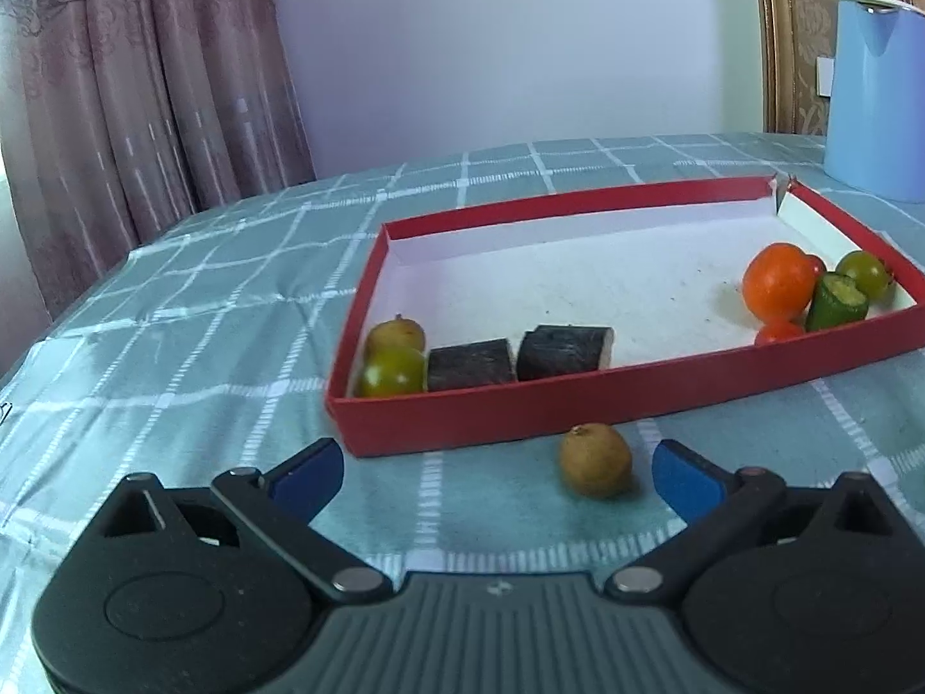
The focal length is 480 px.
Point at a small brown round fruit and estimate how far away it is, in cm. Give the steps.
Position in the image: (596, 460)
Edge pixels: (596, 423), (596, 498)
Size in the image = 498 − 423 = 75 px
Real size ≈ 2.5 cm
Distance = focal length × real size ÷ size in the image = 480 × 2.5 ÷ 75 = 16.0 cm
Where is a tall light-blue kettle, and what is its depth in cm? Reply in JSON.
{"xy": [881, 136], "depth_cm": 35.4}
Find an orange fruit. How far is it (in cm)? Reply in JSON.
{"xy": [777, 287], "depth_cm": 20.6}
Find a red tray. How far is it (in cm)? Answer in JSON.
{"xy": [439, 263], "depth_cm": 32.3}
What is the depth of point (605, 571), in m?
0.13
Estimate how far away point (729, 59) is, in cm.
86.7
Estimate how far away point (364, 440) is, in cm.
17.9
